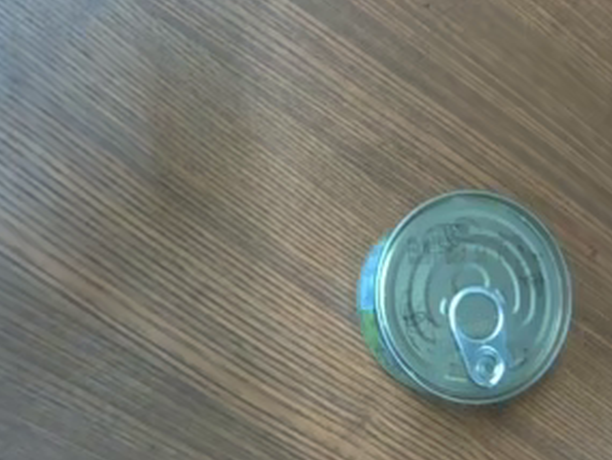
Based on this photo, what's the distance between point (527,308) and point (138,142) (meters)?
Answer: Estimated: 0.151 m.
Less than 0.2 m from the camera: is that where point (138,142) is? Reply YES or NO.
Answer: NO
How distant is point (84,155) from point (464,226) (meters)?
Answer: Around 0.134 m.
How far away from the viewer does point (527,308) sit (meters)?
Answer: Depth: 0.243 m.
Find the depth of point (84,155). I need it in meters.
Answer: About 0.259 m from the camera.
